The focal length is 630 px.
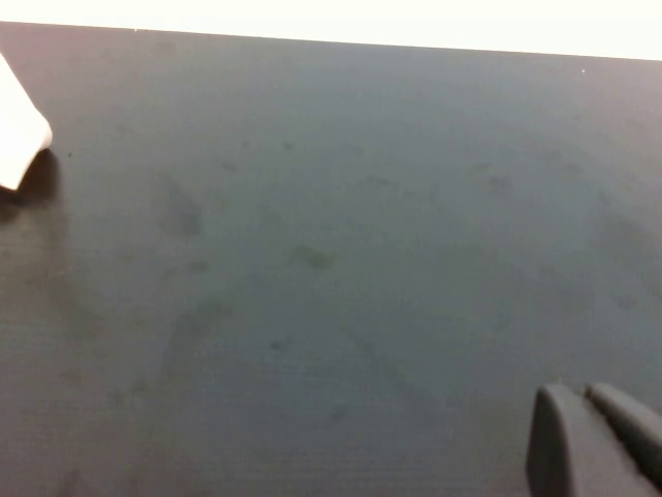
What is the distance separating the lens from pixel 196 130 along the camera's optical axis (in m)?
0.436

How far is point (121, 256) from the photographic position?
0.337m

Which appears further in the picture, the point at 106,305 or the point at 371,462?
the point at 106,305

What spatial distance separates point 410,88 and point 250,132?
147 millimetres

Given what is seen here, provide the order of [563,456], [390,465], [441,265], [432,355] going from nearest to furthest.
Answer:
[563,456] < [390,465] < [432,355] < [441,265]

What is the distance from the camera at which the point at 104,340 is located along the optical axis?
29.5 cm

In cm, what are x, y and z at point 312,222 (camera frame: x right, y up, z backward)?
(-1.0, 2.4, -37.1)

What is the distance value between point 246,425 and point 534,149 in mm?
297

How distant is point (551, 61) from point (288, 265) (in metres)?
0.363

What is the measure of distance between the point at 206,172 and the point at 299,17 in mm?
250

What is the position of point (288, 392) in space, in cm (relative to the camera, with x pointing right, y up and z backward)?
(-1.8, -5.8, -28.0)

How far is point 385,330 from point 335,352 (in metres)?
0.029

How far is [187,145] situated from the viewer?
1.382 feet

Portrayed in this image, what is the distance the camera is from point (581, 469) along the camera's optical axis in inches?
3.33

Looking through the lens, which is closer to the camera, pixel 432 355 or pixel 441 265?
pixel 432 355

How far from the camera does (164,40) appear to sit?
53.9cm

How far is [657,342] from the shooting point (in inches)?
12.50

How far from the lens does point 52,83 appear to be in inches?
18.46

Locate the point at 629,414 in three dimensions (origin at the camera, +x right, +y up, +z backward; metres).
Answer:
(0.048, -0.024, -0.101)

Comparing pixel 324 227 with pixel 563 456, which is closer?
pixel 563 456

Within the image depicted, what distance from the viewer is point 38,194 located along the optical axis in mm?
372

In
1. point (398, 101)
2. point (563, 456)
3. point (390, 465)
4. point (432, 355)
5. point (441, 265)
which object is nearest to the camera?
point (563, 456)

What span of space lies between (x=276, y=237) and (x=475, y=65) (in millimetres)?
292
